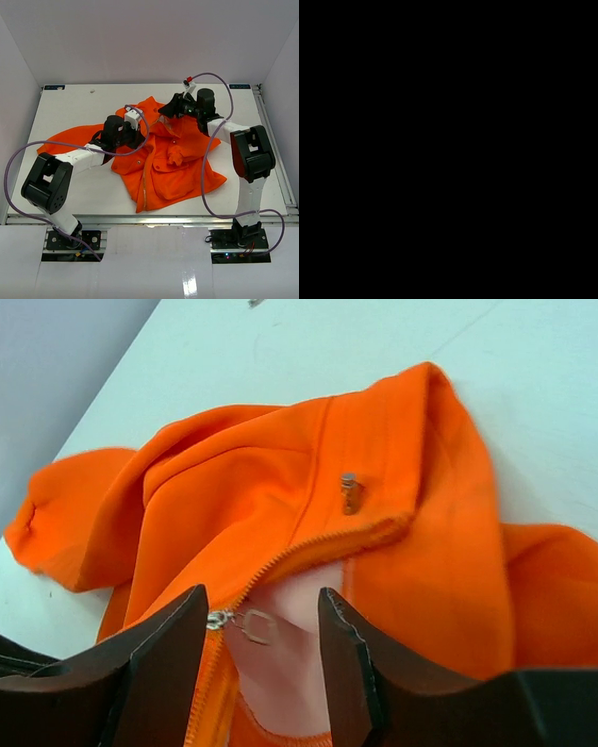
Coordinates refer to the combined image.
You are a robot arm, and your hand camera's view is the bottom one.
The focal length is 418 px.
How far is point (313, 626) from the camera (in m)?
0.21
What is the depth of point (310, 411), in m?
0.26
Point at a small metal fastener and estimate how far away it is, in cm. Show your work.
Location: (349, 491)
Endpoints: (350, 472), (354, 513)
Apparent span = √((354 - 350)² + (513 - 472)²) = 41 px
Real span ≈ 2.3 cm
Distance = focal length · real span / apparent span = 418 · 2.3 / 41 = 23.4 cm
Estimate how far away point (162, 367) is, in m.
0.57
